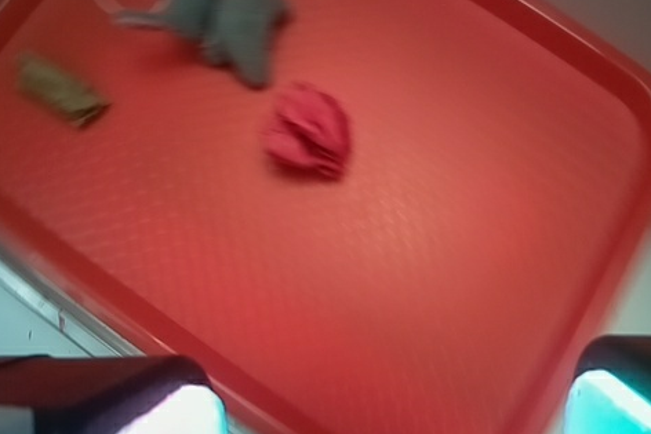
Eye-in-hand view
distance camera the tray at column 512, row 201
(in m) 0.289 m
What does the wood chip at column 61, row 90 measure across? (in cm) 2.5 cm
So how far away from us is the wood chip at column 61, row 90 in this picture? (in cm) 27.9 cm
